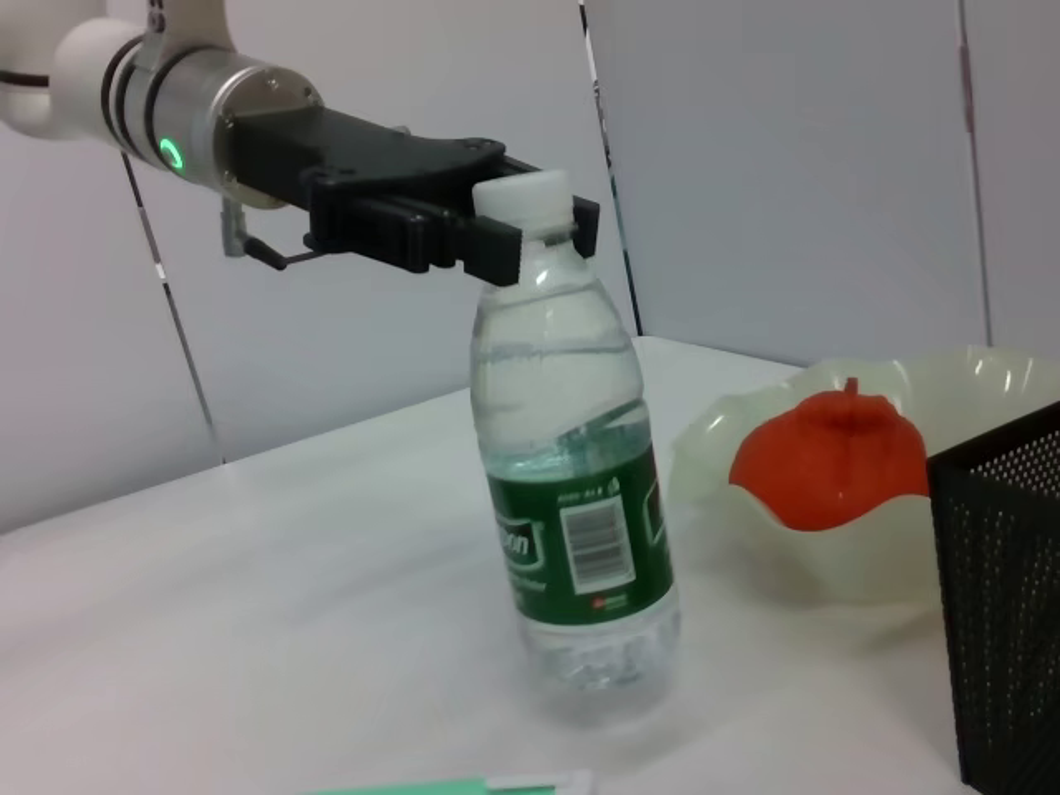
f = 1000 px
Query: Is the bottle small enough across to fit a 0.13 m opening? (yes/no)
Result: Yes.
Query: Need depth of the bottle from the camera.
Result: Close to 0.341 m.
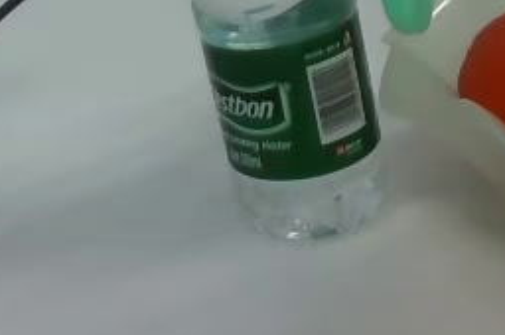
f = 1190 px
Query: Is the green label small enough across to fit a 0.09 m opening? (yes/no)
Result: Yes.
Query: Need depth of the green label from the camera.
Result: Close to 0.418 m.
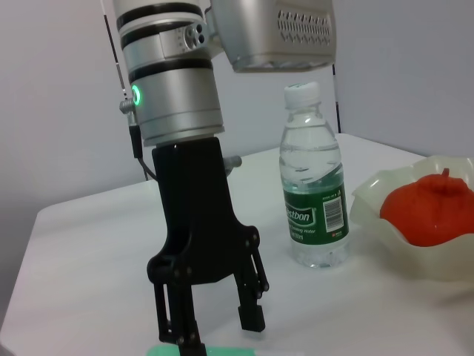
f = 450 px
Query: Need depth of the bottle from the camera.
Result: Close to 0.414 m.
